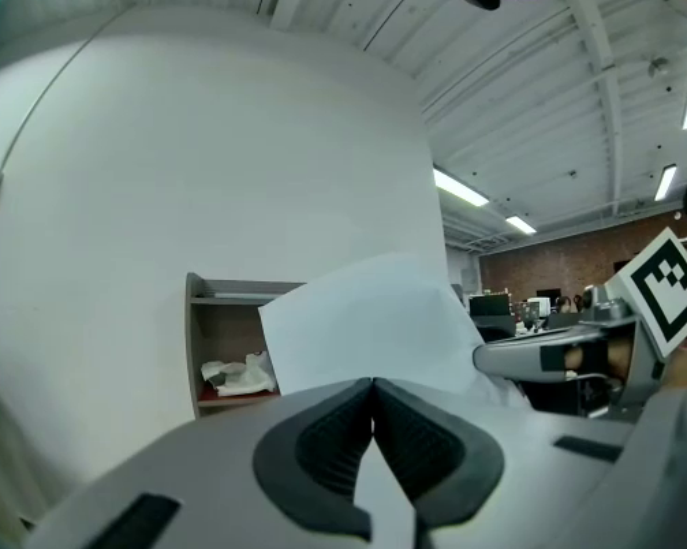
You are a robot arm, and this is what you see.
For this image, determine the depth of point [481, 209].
about 2987 millimetres
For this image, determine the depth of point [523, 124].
about 1296 millimetres
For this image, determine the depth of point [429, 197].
about 941 millimetres
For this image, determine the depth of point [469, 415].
about 54 millimetres
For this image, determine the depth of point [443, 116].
about 1477 millimetres
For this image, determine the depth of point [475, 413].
about 55 millimetres
